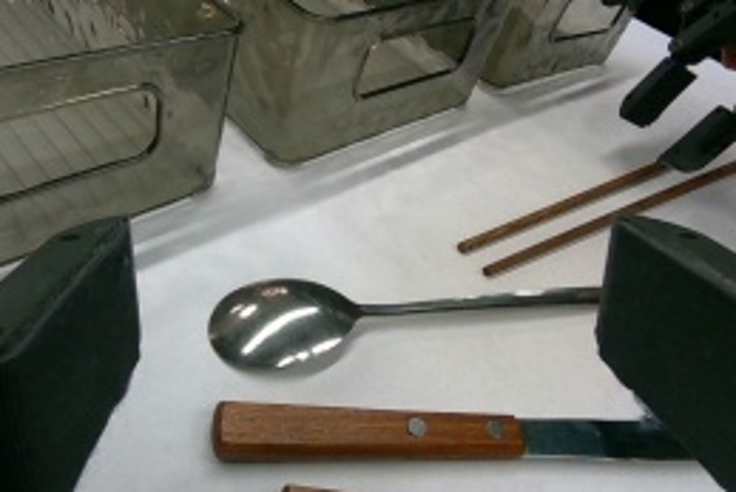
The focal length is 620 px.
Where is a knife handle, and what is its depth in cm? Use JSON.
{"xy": [260, 430], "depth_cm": 17.8}
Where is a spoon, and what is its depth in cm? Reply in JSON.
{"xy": [282, 322], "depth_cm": 21.9}
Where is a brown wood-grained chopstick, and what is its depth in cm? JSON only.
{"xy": [734, 169], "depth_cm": 38.6}
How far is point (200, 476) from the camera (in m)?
0.172
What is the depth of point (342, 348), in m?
0.217
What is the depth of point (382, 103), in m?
0.304
